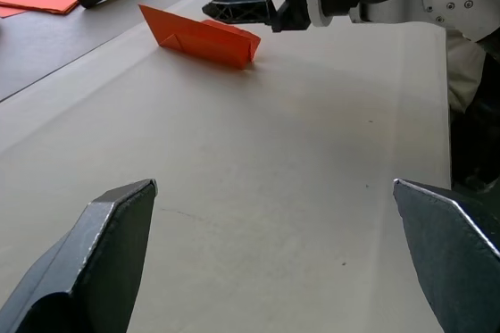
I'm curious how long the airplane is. 131 millimeters or so.
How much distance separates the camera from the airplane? It's roughly 386 millimeters from the lens.
